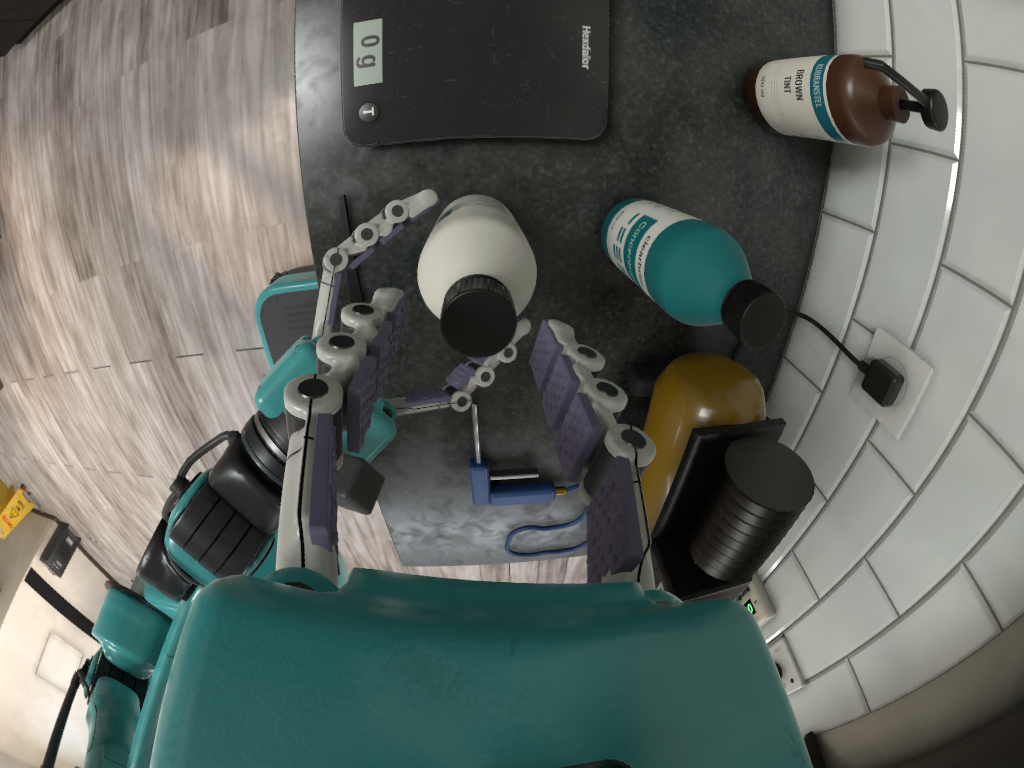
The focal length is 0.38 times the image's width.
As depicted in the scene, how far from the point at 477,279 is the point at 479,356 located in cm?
3.5

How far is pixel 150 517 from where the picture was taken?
72.66 inches

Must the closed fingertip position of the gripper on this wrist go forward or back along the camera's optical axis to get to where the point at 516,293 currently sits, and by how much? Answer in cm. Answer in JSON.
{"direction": "forward", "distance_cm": 5.5}

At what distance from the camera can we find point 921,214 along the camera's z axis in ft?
0.64

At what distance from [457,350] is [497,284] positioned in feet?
0.11

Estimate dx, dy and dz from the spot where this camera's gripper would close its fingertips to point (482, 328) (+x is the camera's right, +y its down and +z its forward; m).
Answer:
(0.003, -0.011, 0.022)

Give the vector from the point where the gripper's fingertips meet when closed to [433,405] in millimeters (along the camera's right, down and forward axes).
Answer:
(-38, 28, 114)

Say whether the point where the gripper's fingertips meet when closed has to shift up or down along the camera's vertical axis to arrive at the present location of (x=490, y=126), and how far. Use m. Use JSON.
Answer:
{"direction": "up", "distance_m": 0.193}

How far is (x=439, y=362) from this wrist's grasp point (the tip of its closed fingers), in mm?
266

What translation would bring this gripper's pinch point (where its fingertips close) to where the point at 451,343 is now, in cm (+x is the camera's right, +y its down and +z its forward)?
(-1.1, -0.4, 2.5)

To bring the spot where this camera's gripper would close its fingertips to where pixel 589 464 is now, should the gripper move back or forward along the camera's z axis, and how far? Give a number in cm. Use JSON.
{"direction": "back", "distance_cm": 2.9}

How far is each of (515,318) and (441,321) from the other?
0.03m

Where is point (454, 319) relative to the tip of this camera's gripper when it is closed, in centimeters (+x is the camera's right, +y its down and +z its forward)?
(-0.9, -1.4, 1.8)

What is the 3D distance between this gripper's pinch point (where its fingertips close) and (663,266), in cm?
15.1

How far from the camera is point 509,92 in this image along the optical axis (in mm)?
254

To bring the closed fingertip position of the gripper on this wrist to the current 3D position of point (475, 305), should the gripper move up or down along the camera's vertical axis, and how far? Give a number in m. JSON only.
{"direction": "up", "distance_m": 0.020}

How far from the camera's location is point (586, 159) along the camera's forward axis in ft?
1.00

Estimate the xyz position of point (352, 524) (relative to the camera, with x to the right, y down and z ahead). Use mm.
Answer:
(-854, 752, 1899)

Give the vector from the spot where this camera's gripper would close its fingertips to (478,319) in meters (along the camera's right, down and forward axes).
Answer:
(0.001, -0.014, 0.019)

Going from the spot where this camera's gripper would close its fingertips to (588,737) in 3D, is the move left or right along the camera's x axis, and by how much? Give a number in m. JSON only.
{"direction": "right", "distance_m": 0.023}
